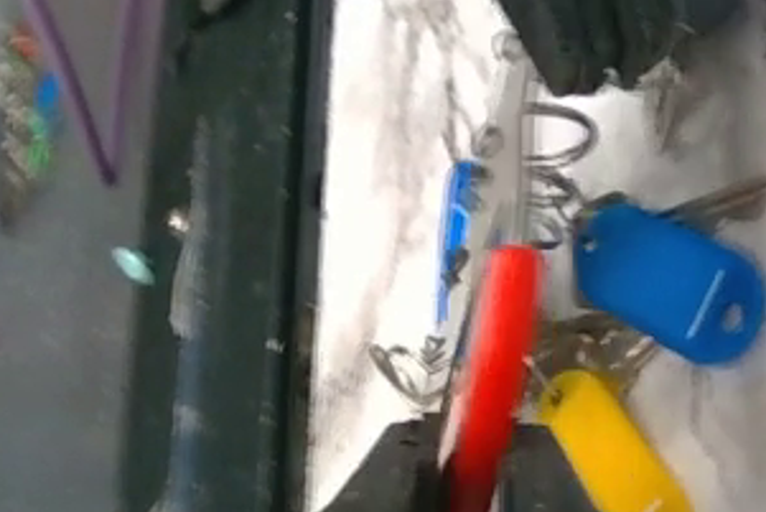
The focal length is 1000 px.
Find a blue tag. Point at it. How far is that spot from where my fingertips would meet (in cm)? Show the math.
Where the fingertips would meet: at (480, 449), depth ≈ 14.9 cm
Blue tag: at (673, 284), depth ≈ 18.4 cm
Forward = object depth − fingertip depth = 18.4 − 14.9 = 3.5 cm
Right of the fingertips ≈ 3.4 cm
Down from the fingertips ≈ -2.6 cm
Straight-line distance = √(forward² + right² + down²) = √(3.5² + 3.4² + (-2.6)²) = 5.5 cm
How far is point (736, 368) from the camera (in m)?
0.185
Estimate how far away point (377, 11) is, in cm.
31.4
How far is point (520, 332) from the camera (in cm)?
12.4
